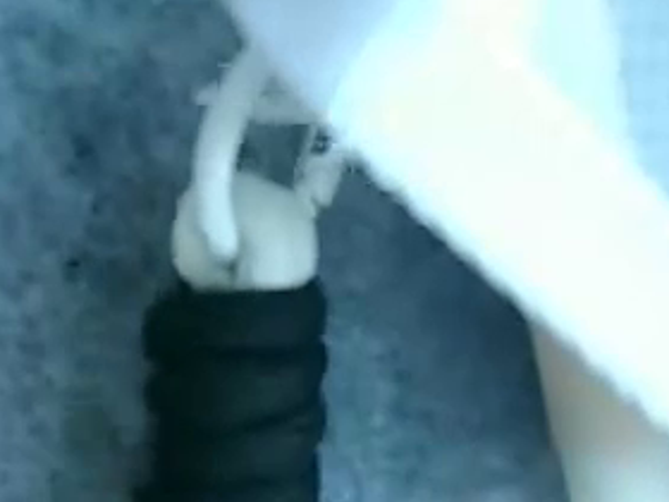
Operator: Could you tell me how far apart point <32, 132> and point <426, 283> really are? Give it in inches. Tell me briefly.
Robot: Going straight from point <32, 132> to point <426, 283> covers 1.7 inches.
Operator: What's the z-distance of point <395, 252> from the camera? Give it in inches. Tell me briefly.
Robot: Measured from the camera, point <395, 252> is 4.4 inches away.
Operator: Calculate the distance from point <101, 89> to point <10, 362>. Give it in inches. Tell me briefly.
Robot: From point <101, 89> to point <10, 362> it is 1.2 inches.
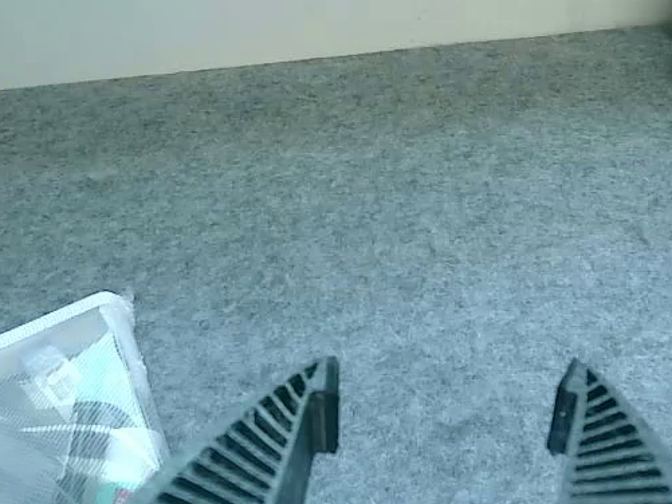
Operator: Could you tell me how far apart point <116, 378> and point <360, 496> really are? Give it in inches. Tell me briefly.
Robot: Going straight from point <116, 378> to point <360, 496> covers 5.2 inches.
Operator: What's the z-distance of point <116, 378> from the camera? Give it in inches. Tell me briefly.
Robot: Measured from the camera, point <116, 378> is 11.8 inches away.
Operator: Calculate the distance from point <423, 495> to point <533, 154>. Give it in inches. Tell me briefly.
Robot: From point <423, 495> to point <533, 154> it is 9.5 inches.
